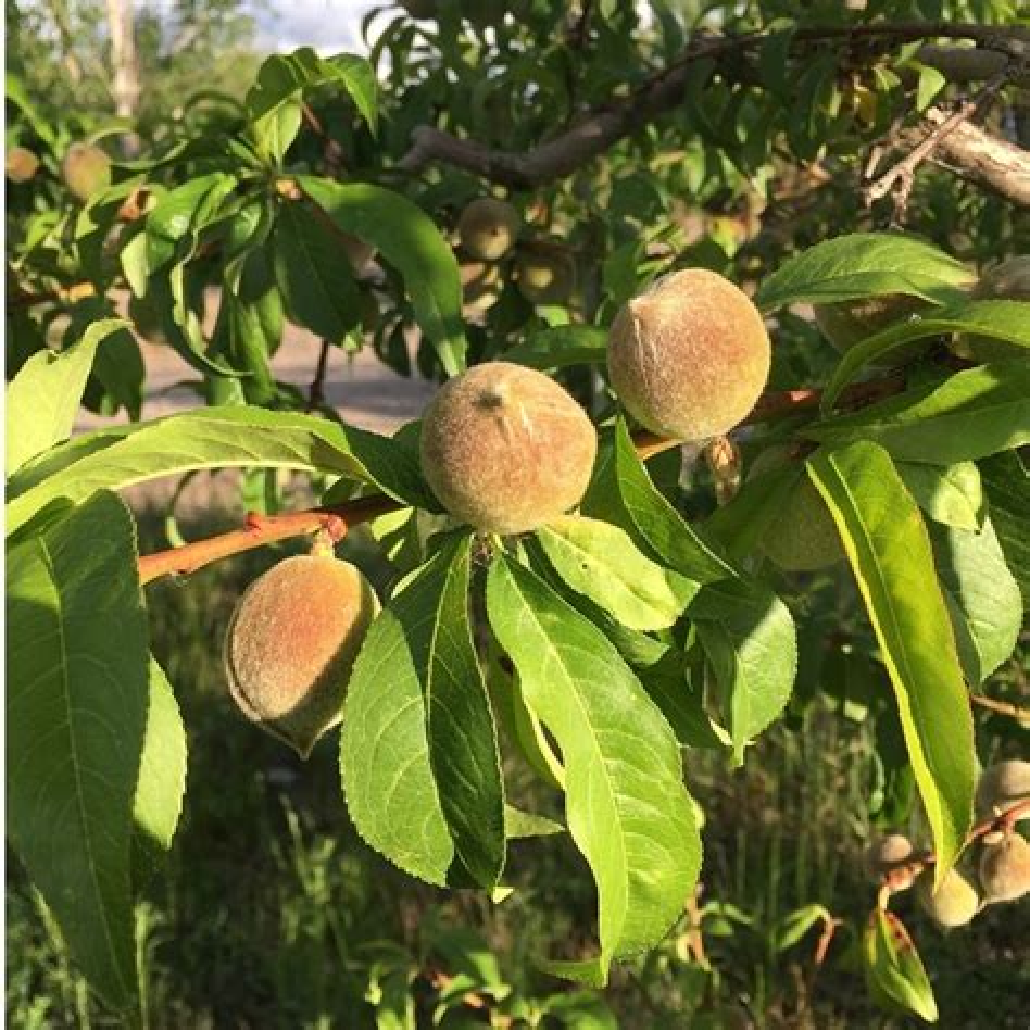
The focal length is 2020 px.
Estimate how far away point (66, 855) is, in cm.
35.8
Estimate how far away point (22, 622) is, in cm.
37.7
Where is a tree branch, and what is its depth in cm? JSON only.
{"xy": [381, 505], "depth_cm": 47.3}
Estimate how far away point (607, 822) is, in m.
0.429
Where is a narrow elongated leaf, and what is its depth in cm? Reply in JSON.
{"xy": [907, 631], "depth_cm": 41.7}
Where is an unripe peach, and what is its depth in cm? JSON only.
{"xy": [298, 646], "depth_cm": 45.2}
